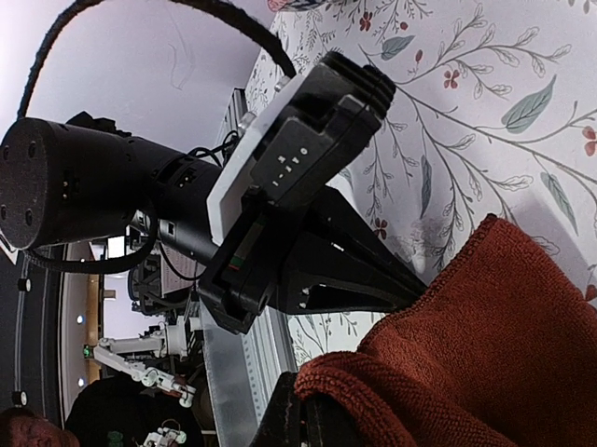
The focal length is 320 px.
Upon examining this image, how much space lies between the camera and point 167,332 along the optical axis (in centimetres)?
101.6

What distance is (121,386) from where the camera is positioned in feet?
3.157

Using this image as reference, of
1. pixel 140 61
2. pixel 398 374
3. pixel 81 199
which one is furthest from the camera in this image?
pixel 140 61

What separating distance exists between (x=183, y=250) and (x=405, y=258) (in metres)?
0.128

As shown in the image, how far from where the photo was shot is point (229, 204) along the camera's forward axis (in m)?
0.127

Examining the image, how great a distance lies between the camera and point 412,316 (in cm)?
15.9

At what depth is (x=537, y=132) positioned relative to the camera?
10.7 centimetres

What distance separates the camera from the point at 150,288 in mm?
2178

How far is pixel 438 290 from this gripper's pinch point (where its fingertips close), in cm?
8.2

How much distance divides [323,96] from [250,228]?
0.078 metres

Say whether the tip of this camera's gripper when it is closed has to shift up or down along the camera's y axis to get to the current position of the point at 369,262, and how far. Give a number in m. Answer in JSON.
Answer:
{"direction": "up", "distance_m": 0.032}

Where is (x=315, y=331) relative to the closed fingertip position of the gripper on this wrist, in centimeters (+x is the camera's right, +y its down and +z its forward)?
(1.2, 4.5, 17.8)

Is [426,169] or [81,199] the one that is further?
[426,169]

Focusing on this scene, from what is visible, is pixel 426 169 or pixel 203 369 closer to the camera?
pixel 426 169

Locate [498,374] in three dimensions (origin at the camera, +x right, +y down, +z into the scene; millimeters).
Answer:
(87, 67, 109)

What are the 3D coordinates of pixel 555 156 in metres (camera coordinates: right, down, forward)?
(0.105, -0.027, 0.100)

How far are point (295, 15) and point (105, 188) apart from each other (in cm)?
33.5

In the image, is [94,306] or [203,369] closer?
[203,369]

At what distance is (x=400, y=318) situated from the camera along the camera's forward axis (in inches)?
6.54

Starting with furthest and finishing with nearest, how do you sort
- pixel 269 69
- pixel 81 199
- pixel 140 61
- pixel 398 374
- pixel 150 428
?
pixel 150 428 > pixel 140 61 > pixel 269 69 > pixel 81 199 > pixel 398 374

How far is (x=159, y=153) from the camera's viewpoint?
6.74 inches

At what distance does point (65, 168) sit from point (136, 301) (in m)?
2.455

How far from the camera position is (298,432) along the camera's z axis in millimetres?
62

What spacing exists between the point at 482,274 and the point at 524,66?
0.097m

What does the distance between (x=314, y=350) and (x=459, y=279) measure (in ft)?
0.584

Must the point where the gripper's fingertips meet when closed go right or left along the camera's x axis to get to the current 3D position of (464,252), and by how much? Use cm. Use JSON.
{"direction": "right", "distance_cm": 6.7}

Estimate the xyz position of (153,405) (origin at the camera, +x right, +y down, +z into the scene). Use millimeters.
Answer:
(-534, 670, 938)
